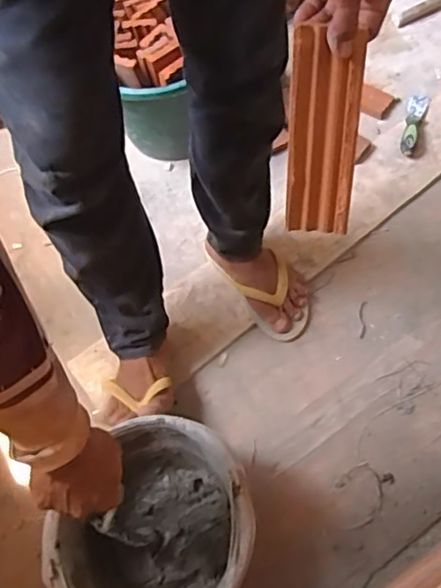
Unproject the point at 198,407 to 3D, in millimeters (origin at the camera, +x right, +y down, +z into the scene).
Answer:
(-33, 184, 936)

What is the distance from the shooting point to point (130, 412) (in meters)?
0.830

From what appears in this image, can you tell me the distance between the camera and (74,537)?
2.393 feet

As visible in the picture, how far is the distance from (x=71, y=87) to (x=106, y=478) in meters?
0.384

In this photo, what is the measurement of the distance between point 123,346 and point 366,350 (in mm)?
384

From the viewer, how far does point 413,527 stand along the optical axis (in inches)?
30.69

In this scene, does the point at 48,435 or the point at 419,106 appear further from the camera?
the point at 419,106

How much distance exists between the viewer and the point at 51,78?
1.787 ft

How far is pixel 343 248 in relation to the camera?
1.013 m

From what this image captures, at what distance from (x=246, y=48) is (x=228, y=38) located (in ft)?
0.071

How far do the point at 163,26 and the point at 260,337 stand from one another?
57.6 cm

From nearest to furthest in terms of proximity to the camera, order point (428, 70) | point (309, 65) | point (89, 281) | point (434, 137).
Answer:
point (309, 65) < point (89, 281) < point (434, 137) < point (428, 70)

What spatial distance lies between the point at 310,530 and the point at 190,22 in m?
0.678

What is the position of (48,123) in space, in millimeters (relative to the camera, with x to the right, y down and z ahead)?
(-163, -165, 576)

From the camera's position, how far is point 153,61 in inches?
39.64

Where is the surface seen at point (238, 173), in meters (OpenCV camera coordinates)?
(0.028, -0.177, 0.830)

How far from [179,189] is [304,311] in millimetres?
383

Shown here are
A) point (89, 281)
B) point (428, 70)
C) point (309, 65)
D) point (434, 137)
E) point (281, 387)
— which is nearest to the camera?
point (309, 65)

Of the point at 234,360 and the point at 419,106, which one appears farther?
the point at 419,106

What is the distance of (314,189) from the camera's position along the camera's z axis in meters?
0.541

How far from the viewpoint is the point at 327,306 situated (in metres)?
0.962

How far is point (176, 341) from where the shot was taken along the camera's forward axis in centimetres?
98.9
